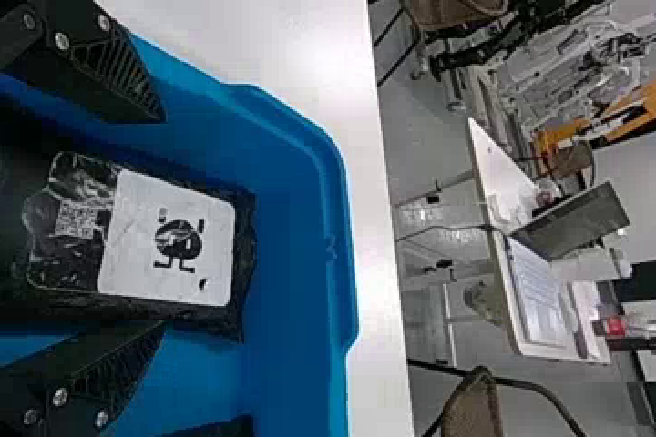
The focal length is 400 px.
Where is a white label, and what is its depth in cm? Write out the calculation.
Position in the image: (166, 263)
Endpoints: (162, 299), (178, 186)
Apparent size = √((178 − 162)² + (299 − 186)²) = 114 px
Physical size ≈ 5.6 cm
Depth = focal length × physical size / apparent size = 400 × 5.6 / 114 = 19.6 cm
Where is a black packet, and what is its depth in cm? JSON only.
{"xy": [51, 179], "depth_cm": 15.7}
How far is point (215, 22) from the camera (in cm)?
31.0
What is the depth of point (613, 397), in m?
5.667
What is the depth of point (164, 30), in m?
0.270
